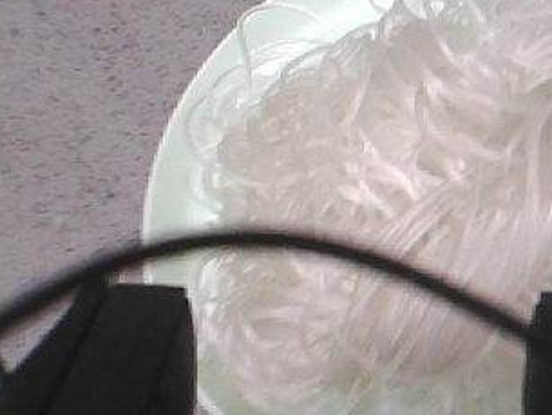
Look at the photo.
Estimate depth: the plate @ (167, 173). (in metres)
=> 0.313 m.
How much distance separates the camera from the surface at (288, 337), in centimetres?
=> 24.7 cm.
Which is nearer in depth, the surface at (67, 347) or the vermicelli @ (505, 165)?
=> The surface at (67, 347).
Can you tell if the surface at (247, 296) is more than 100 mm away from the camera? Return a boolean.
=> True
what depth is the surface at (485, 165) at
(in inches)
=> 8.6 in.
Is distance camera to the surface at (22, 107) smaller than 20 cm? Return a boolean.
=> False
